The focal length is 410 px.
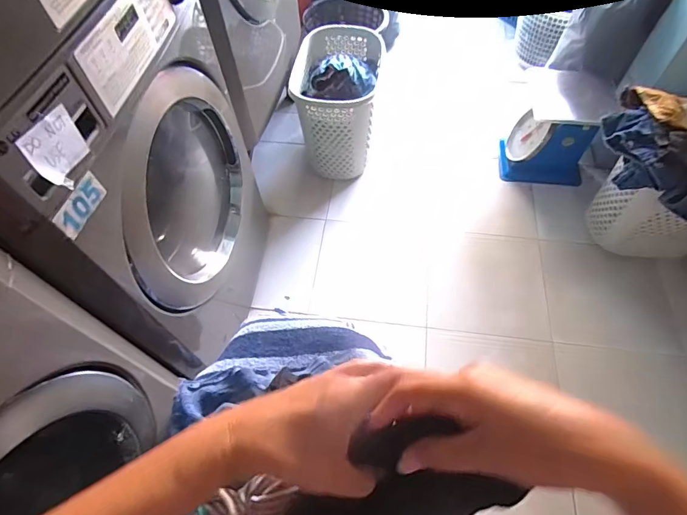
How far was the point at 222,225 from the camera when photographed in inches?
42.92

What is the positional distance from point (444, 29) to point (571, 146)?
108.0cm

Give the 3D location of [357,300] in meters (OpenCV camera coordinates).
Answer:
(0.048, 0.149, 1.407)

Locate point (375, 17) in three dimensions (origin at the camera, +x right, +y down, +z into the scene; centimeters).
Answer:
(13.0, -98.4, 167.6)

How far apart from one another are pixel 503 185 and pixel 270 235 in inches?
36.88

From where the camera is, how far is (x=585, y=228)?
4.699ft

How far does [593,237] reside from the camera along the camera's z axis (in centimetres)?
141.3

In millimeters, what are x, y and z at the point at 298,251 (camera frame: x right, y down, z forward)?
(-162, -21, 1477)

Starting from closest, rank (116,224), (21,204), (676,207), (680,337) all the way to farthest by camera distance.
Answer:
(21,204), (116,224), (676,207), (680,337)

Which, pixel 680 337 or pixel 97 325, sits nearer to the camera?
pixel 97 325

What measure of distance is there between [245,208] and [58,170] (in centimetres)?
64.1

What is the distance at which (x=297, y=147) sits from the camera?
5.302 ft

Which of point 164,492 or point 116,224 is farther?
point 116,224

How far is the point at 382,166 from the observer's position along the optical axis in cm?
167.0

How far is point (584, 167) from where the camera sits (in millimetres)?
1647

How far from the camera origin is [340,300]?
140.8 centimetres

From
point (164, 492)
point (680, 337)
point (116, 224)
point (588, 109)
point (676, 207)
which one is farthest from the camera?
point (588, 109)

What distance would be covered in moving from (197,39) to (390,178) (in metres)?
0.824

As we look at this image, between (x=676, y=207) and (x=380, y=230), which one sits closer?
(x=676, y=207)

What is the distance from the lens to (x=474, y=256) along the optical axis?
144.4 cm

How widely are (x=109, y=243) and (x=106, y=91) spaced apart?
23.4 centimetres

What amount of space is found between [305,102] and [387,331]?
30.95 inches

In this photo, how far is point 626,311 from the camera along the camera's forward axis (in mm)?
1353
